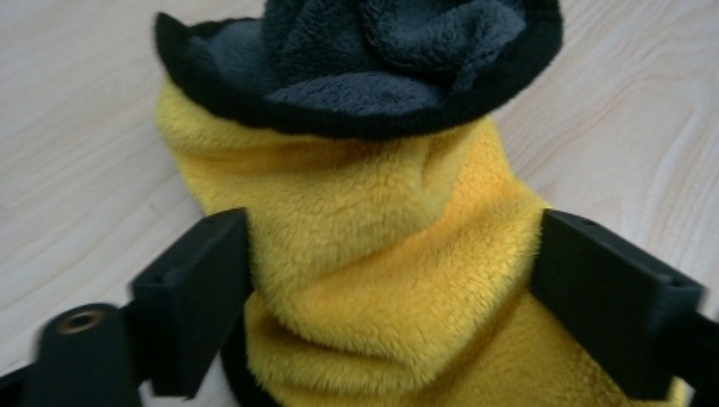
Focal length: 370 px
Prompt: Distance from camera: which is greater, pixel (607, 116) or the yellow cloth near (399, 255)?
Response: Pixel (607, 116)

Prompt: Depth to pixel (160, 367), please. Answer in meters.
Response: Approx. 0.060 meters

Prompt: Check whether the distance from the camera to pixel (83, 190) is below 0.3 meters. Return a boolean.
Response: True

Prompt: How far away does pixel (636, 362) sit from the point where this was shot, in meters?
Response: Approx. 0.064 meters

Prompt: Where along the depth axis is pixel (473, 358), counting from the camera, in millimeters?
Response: Approx. 87 millimeters

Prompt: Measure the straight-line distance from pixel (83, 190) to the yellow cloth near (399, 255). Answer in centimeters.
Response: Approx. 12.3 centimeters

